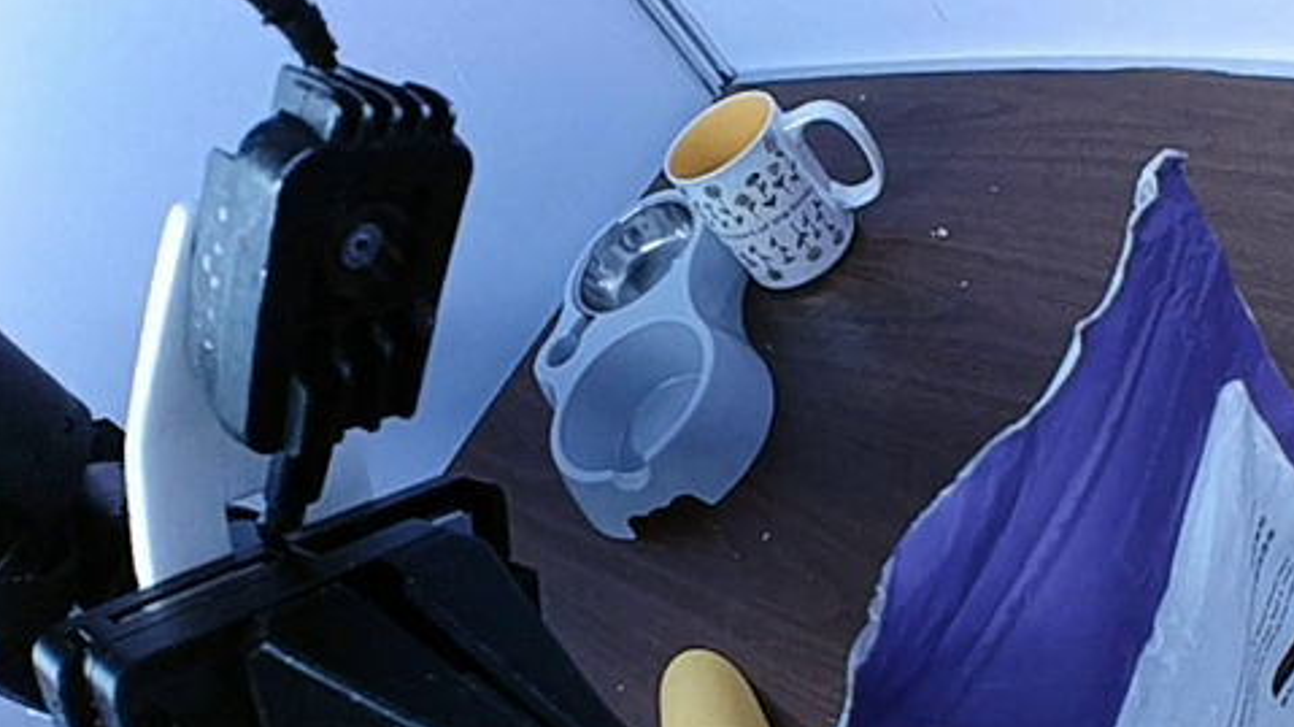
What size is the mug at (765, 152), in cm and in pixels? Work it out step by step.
True size ≈ 13.3 cm
Opposite edges: (721, 103), (847, 244)
Size in the image = sqrt((847 - 721)^2 + (244 - 103)^2) = 189 px
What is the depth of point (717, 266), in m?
0.654
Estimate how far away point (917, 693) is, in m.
0.120
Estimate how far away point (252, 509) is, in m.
0.145
